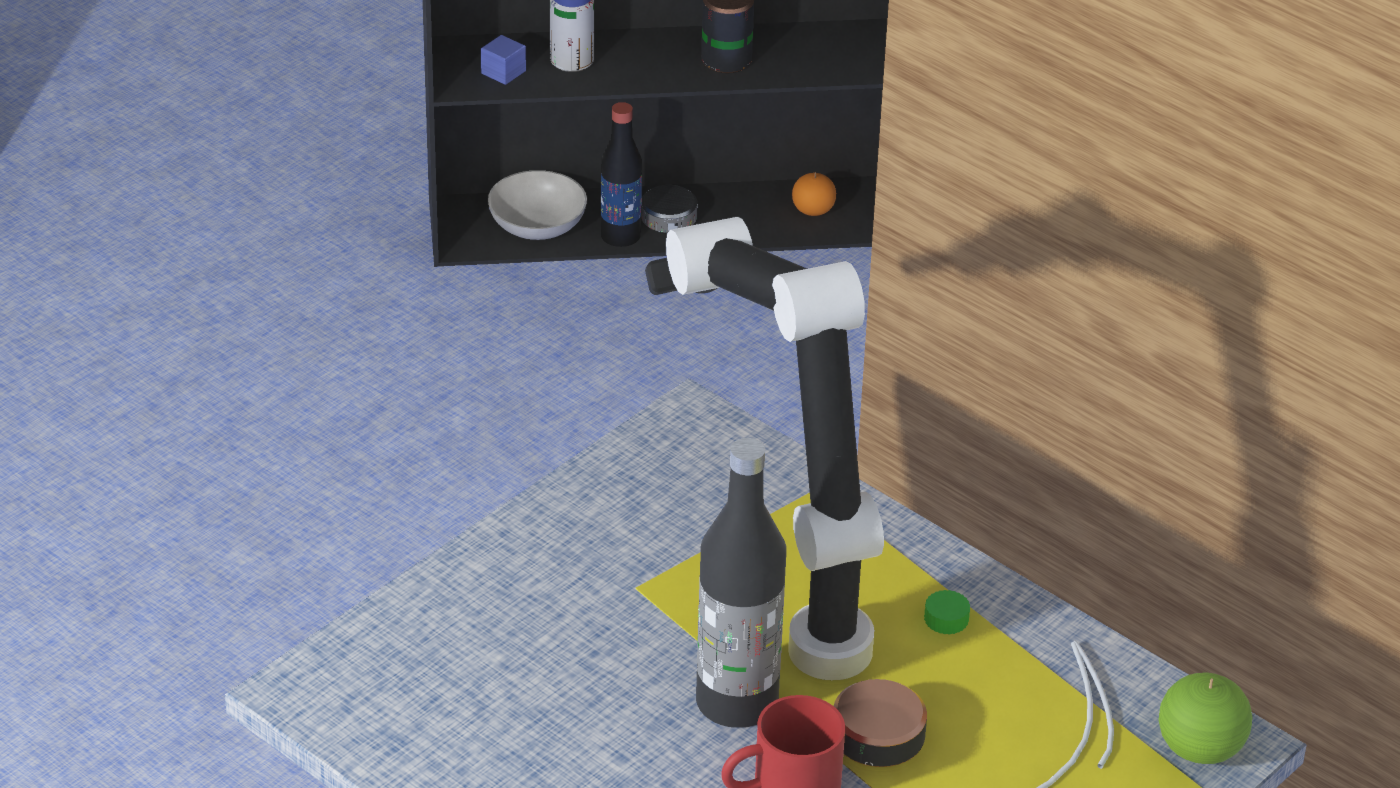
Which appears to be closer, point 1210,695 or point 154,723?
point 1210,695

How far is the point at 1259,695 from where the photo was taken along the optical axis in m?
3.65

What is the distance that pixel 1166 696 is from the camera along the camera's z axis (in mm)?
3127

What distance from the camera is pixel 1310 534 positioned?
11.417 ft

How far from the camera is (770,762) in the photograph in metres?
3.05

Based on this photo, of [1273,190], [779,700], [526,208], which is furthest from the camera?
[526,208]

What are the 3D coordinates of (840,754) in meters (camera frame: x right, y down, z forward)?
(0.124, 0.317, 3.060)

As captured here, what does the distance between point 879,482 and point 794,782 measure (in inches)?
35.76

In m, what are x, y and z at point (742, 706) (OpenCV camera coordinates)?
(0.038, 0.283, 3.143)

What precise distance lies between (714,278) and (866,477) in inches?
33.07

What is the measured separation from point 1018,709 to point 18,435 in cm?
208.1

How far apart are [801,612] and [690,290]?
1.066 ft

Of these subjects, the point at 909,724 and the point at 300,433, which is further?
the point at 300,433

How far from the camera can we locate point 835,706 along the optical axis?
3138 mm

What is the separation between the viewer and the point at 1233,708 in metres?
3.10

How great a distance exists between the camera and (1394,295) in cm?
325.1

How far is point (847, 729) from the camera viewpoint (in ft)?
10.22
